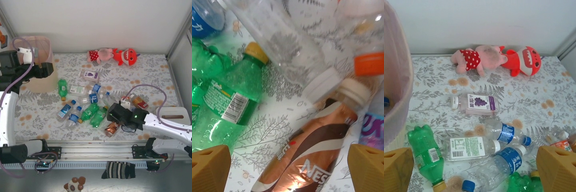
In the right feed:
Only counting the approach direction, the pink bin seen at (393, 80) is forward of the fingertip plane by 0.274 m.
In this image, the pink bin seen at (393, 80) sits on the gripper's left.
